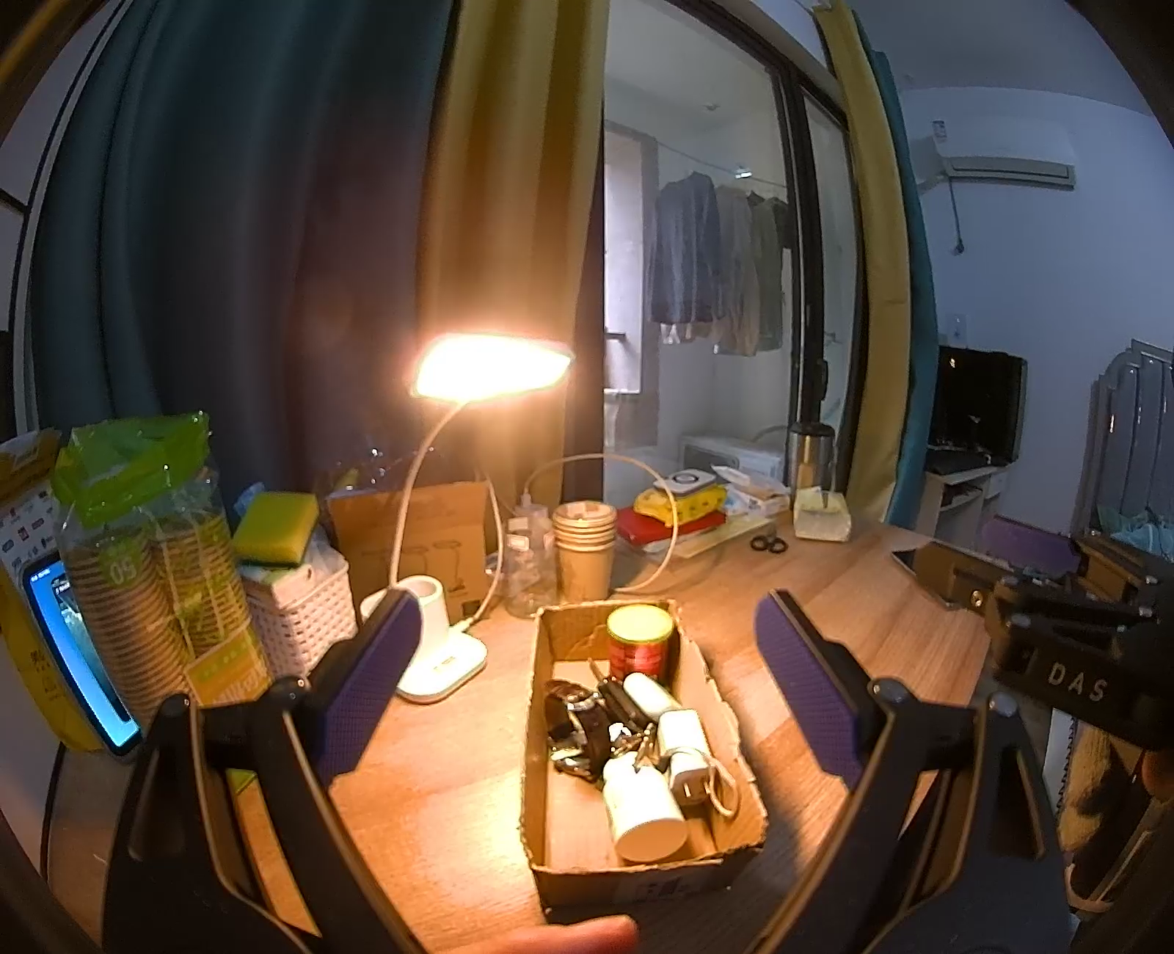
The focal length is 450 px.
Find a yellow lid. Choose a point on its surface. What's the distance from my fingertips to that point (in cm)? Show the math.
Where the fingertips would meet: pixel (582, 593), depth ≈ 13.1 cm
Yellow lid: pixel (633, 624), depth ≈ 37.2 cm
Forward = object depth − fingertip depth = 37.2 − 13.1 = 24.1 cm
Right of the fingertips ≈ 4.4 cm
Down from the fingertips ≈ 9.3 cm
Total distance = √(forward² + right² + down²) = √(24.1² + 4.4² + 9.3²) = 26.2 cm
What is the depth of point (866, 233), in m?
1.038
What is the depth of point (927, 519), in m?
1.105
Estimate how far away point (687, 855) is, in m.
0.203
